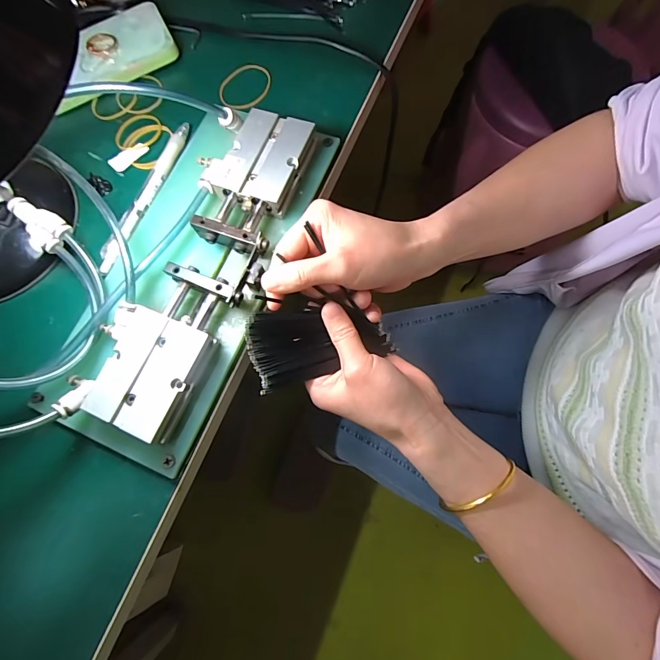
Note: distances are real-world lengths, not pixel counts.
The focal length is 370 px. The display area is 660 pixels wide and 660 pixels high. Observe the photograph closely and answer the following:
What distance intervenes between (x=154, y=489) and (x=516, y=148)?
2.349ft

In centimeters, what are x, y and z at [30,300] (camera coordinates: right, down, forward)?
(-23.6, -2.3, 28.8)

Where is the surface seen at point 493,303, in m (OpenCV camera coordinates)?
(0.212, -0.035, 0.475)

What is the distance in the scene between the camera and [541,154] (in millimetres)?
286

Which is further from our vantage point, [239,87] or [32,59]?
[239,87]

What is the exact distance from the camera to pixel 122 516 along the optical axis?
0.769ft

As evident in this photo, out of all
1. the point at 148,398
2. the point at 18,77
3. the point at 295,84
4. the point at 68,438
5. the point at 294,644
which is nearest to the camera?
the point at 18,77

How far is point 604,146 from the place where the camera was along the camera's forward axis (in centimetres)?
26.6

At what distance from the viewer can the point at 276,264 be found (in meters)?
0.239

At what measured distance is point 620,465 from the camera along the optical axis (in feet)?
0.745

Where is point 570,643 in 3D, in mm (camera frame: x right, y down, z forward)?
(146, 190, 221)

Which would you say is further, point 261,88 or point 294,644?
point 294,644

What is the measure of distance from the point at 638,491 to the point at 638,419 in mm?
41

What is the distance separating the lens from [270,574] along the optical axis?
32.11 inches

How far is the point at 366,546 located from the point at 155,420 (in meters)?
0.818

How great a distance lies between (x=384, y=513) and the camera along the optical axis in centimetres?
92.2

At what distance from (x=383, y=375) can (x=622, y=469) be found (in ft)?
0.510

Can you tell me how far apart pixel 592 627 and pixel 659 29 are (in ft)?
5.071

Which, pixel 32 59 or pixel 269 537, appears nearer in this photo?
pixel 32 59

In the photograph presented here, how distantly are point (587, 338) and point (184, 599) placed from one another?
903 mm

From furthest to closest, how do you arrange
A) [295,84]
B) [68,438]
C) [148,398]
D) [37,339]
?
[295,84] > [37,339] > [68,438] > [148,398]

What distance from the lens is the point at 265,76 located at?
13.09 inches

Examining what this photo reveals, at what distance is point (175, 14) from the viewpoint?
370 millimetres
